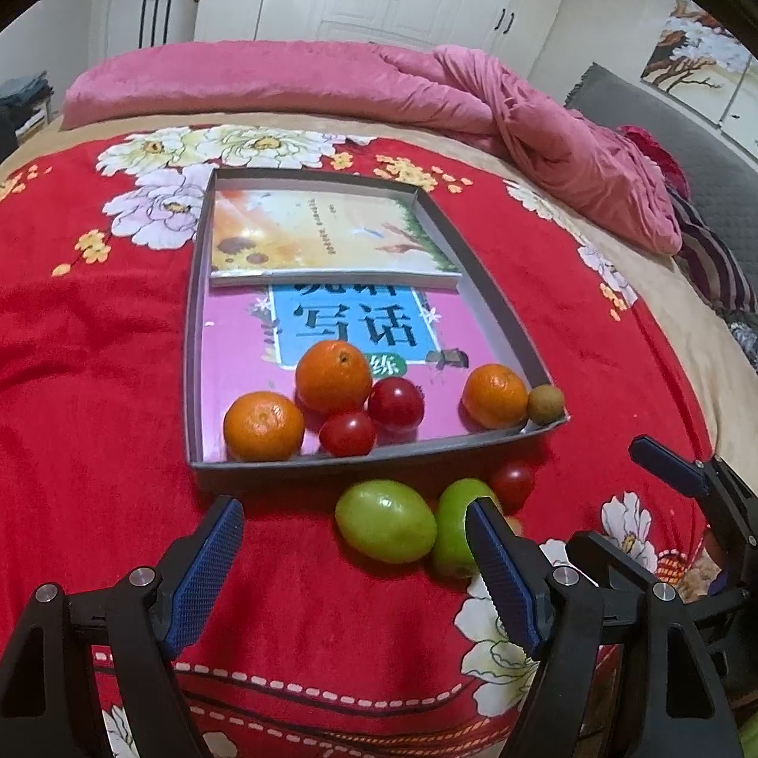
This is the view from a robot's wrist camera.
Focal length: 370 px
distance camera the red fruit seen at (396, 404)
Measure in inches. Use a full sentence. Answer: The depth of the red fruit seen at (396, 404) is 7.6 in.
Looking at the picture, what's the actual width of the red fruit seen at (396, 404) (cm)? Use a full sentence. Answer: The width of the red fruit seen at (396, 404) is 3.0 cm.
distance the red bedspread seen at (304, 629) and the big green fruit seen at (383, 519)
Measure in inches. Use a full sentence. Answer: The red bedspread seen at (304, 629) and the big green fruit seen at (383, 519) sit about 2.6 in from each other.
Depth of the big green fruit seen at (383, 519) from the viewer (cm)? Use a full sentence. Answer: The big green fruit seen at (383, 519) has a depth from the camera of 16.2 cm.
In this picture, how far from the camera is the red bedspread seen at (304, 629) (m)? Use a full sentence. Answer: The distance between the lens and the red bedspread seen at (304, 629) is 0.149 m.
